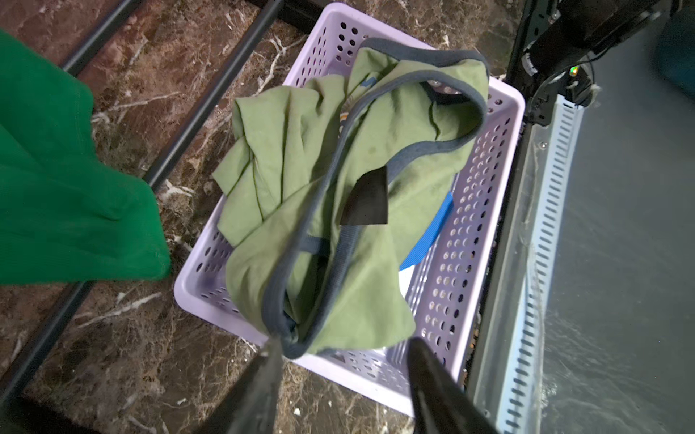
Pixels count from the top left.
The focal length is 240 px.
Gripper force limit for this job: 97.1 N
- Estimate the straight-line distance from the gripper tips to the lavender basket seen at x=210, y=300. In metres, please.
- Approximately 0.164m.
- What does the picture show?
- It shows a robot or hand-held gripper's view of a light purple basket holding a green cloth item with dark grey edging.
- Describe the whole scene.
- A light purple plastic basket with perforated sides sits on a brown marbled surface, holding a crumpled olive green cloth item with dark grey trim. Bright green fabric hangs in at the left, beside black bars. On the right are a pale perforated strip and a smooth grey surface, and two dark, blurry gripper tips show at the bottom.
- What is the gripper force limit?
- The gripper force limit is 97.1 N.
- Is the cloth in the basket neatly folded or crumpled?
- Loosely crumpled
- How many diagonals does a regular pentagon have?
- Five diagonals
